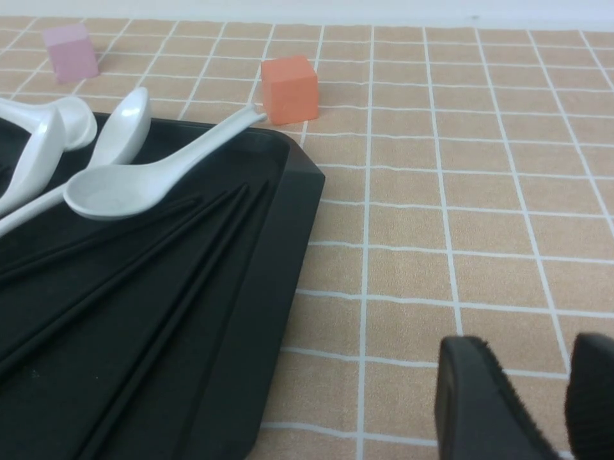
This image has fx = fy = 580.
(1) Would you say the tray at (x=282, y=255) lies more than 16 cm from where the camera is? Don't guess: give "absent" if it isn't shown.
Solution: yes
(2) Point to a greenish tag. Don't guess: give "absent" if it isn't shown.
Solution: absent
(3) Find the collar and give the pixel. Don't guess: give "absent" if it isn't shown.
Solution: absent
